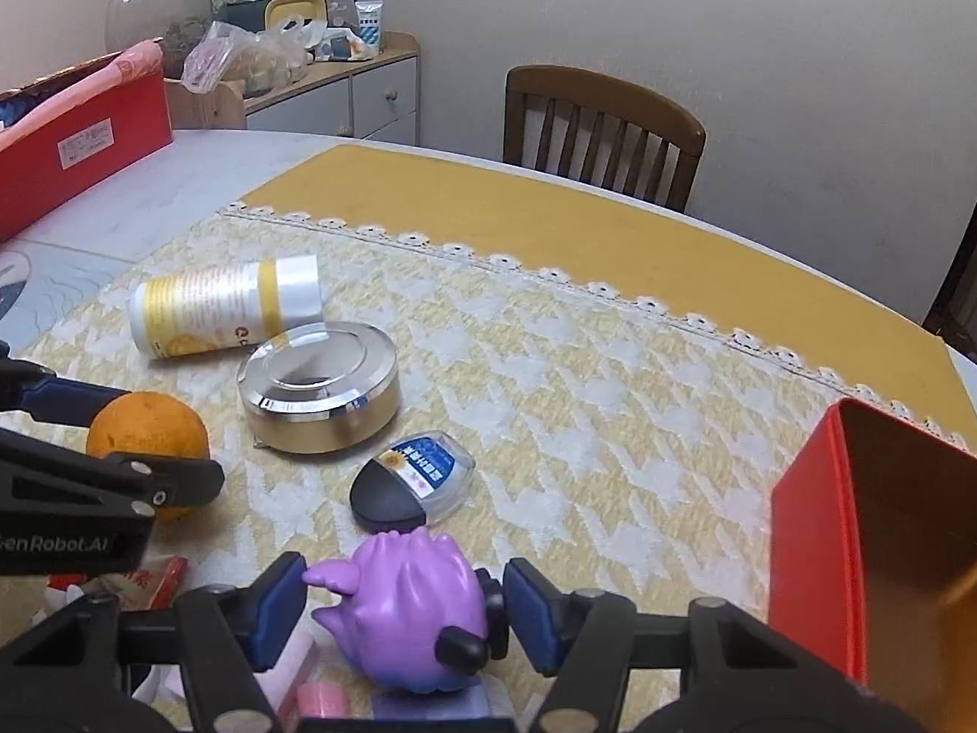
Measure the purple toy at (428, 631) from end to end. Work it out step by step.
Physical size ≈ 4.5 cm
Edge pixels: (361, 544), (468, 682)
Size in the image = √((468 − 361)² + (682 − 544)²) = 175 px
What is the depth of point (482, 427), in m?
0.264
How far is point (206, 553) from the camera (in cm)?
21.6
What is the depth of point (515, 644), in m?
0.190
